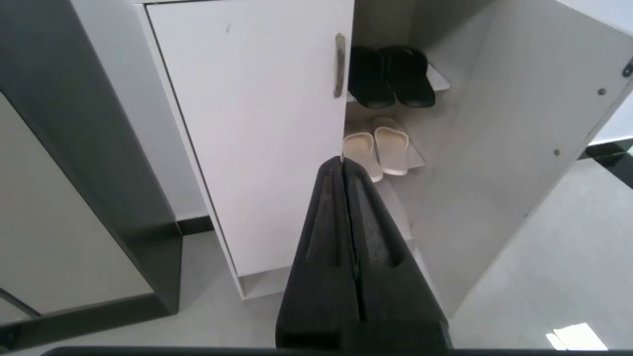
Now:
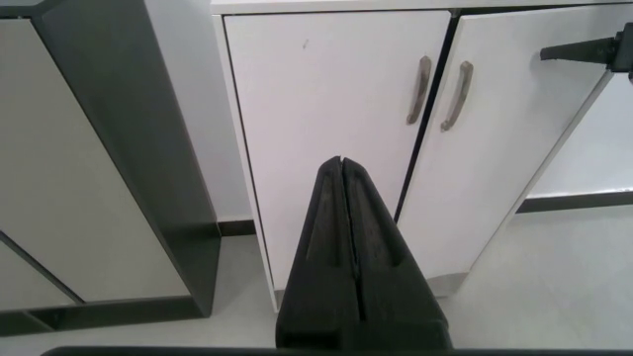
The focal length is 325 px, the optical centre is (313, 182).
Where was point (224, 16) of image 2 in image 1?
[146, 5]
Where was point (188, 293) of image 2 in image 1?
[151, 290]
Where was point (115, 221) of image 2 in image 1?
[64, 221]
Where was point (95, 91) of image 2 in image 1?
[26, 88]
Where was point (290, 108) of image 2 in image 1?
[223, 90]
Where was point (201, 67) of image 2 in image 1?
[139, 65]
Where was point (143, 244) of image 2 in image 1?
[98, 243]
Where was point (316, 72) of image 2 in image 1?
[241, 54]
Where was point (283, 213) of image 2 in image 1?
[233, 195]
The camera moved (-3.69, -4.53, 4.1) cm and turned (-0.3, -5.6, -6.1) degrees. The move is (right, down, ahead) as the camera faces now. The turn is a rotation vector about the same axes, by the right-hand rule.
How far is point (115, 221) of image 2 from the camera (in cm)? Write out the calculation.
Same point in image 1: (64, 221)
Lens distortion: small
With the camera's turn undone = (64, 221) rotated by (0.3, 5.6, 6.1) degrees = (109, 193)
Disparity in y = 193 - 221 = -28 px
Pixels from centre = 193 - 182 = 11 px
Depth = (focal length * move down - pixels from centre * move ahead) / disparity = (325 * (-4.53) - 11 * 4.1) / (-28) = (-1472.25 - 45.1) / (-28) = -1517.35 / (-28) = 54.2 cm
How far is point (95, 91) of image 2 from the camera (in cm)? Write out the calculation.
Same point in image 1: (26, 88)
Lens distortion: small
With the camera's turn undone = (26, 88) rotated by (0.3, 5.6, 6.1) degrees = (88, 67)
Disparity in y = 67 - 91 = -24 px
Pixels from centre = 67 - 182 = -115 px
Depth = (focal length * move down - pixels from centre * move ahead) / disparity = (325 * (-4.53) - (-115) * 4.1) / (-24) = (-1472.25 - (-471.5)) / (-24) = -1000.75 / (-24) = 41.7 cm
